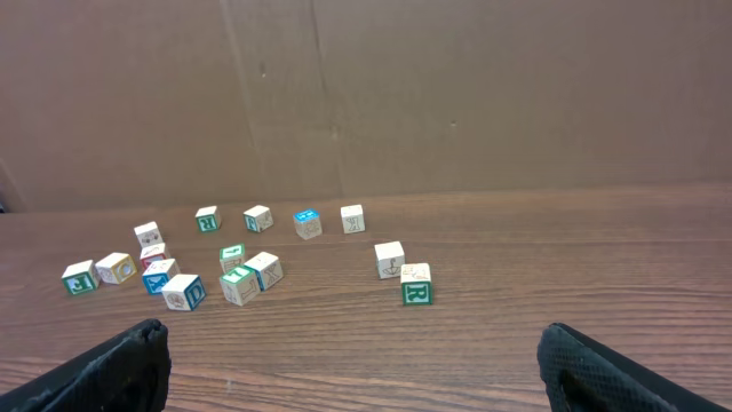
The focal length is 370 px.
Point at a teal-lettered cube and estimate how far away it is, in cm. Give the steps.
Pixel: (415, 272)
Edge pixels: (415, 264), (418, 304)
Size in the image = √((418 - 415)² + (304 - 264)²) = 40 px
Physical size ≈ 4.0 cm
Distance = focal length × physical size / size in the image = 370 × 4.0 / 40 = 37.0 cm
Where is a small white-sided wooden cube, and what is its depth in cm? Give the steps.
Pixel: (390, 252)
Edge pixels: (387, 242), (393, 276)
Size in the image = √((393 - 387)² + (276 - 242)²) = 35 px
Physical size ≈ 3.9 cm
Distance = focal length × physical size / size in the image = 370 × 3.9 / 35 = 41.2 cm
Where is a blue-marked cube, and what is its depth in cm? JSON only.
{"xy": [164, 269], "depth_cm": 45.3}
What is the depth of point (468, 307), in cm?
36.6
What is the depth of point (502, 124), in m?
0.567
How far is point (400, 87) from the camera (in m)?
0.570
